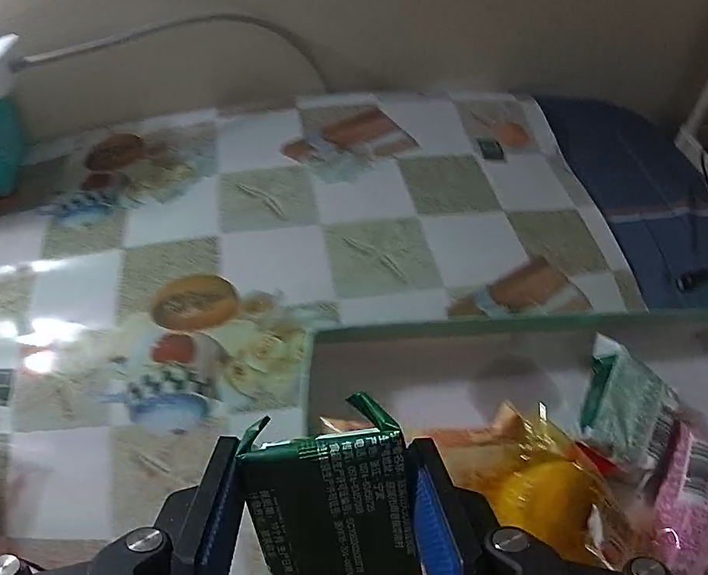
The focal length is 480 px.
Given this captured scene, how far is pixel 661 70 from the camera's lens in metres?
0.438

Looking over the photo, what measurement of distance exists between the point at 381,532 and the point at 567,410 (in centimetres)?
19.0

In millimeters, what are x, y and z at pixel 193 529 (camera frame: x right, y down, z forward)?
(-28, 42, 72)

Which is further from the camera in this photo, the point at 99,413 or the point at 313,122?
the point at 313,122

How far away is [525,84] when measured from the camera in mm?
443

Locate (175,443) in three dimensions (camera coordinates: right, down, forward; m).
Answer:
(-0.092, 0.080, 0.225)

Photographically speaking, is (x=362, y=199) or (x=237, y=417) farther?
(x=362, y=199)

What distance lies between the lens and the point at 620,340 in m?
0.271

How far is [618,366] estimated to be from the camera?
23.7cm

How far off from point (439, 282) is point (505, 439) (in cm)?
11.8

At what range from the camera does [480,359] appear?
261 mm

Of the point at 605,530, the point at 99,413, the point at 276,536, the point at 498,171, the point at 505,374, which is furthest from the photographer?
the point at 498,171

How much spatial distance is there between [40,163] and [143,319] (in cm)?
21.7

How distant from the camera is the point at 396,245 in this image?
31.2 centimetres

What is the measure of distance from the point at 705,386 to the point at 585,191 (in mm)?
183

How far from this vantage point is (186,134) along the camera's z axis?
1.186ft

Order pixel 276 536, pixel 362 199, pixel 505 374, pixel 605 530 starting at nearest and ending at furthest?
1. pixel 276 536
2. pixel 605 530
3. pixel 505 374
4. pixel 362 199

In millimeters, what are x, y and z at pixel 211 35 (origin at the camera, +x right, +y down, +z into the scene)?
(-112, -209, 341)

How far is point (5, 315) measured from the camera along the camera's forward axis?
0.847 ft

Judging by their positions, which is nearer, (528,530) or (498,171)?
(528,530)

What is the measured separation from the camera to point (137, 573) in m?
0.059

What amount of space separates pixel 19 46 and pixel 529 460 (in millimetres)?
455

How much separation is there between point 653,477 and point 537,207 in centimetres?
21.2
